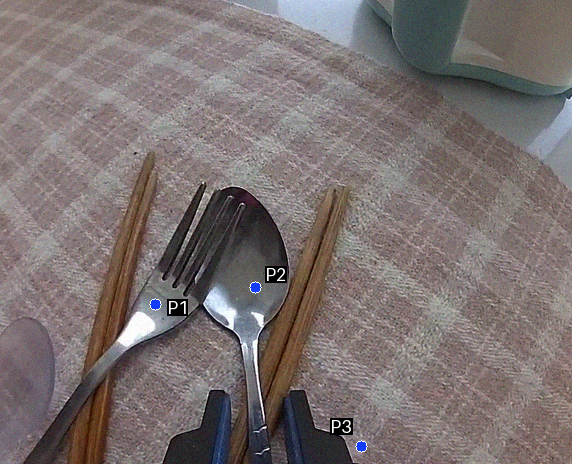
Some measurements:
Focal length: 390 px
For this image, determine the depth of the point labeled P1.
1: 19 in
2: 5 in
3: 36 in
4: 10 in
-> 2
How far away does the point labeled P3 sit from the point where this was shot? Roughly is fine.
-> 4 in.
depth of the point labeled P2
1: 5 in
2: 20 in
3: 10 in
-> 1
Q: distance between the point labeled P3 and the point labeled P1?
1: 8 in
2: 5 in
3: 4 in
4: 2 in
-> 3
